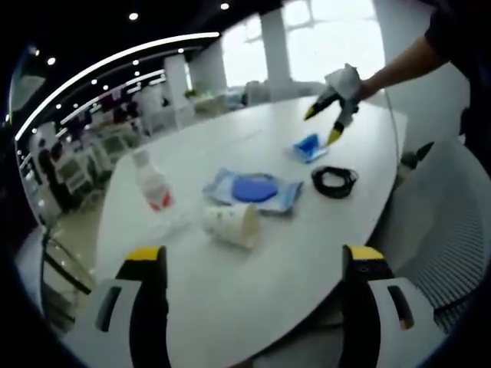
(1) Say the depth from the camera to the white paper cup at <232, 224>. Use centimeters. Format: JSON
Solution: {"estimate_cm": 23.2}
